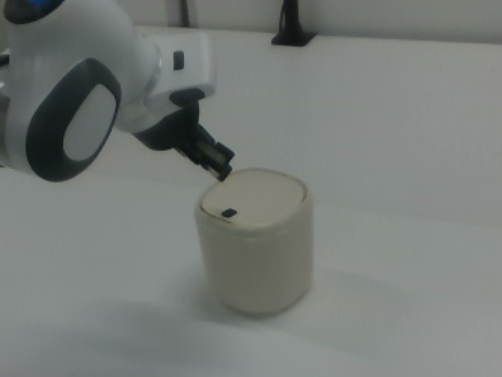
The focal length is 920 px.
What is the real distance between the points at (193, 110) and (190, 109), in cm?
0.6
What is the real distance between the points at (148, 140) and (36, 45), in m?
0.195
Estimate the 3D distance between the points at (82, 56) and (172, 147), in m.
0.181
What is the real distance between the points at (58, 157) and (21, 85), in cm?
6.8
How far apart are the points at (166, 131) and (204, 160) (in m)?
0.098
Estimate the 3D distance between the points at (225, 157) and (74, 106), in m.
0.227
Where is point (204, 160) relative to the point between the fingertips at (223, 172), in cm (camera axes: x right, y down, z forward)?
-2.5, -1.0, -5.7
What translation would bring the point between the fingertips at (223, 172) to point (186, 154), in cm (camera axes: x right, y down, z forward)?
-4.6, -1.4, -8.6
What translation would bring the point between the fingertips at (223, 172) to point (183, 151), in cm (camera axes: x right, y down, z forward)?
-4.9, -1.7, -9.1
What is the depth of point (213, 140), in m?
0.994
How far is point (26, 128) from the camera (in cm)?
77.2
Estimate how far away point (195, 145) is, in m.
0.945
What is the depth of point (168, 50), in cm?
87.1
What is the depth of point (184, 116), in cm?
91.8
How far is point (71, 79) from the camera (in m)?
0.779
